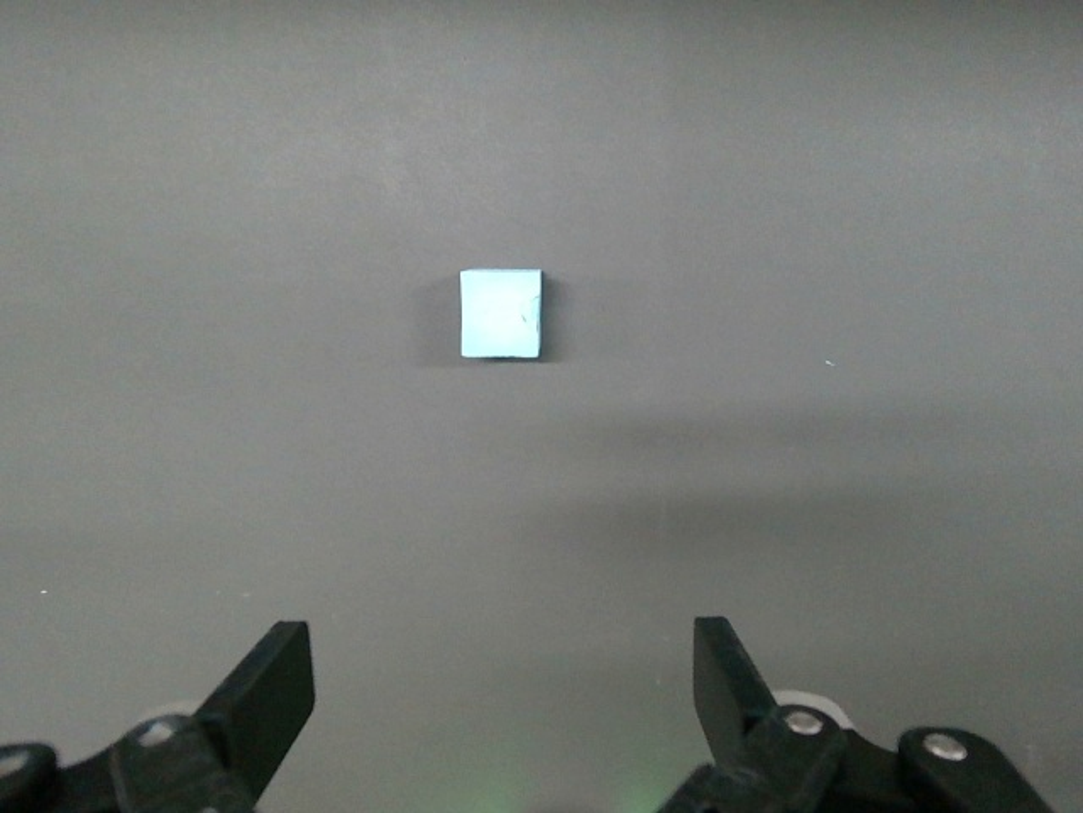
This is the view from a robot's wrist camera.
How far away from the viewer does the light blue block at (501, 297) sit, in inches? 18.6 inches.
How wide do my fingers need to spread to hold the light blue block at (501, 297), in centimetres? 5.7 centimetres.
